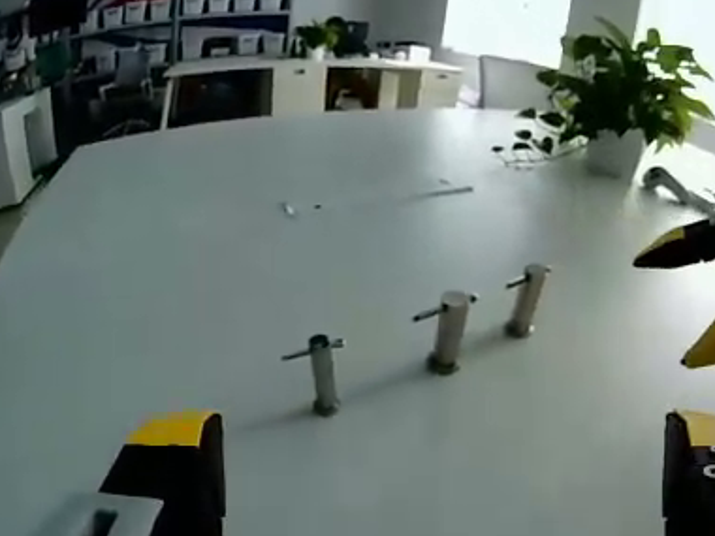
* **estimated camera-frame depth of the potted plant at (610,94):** 64.4 centimeters
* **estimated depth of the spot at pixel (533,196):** 60.2 centimeters
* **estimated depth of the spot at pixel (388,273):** 40.6 centimeters
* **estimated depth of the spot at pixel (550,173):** 71.9 centimeters
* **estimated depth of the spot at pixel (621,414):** 24.3 centimeters
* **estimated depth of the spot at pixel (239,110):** 443.1 centimeters
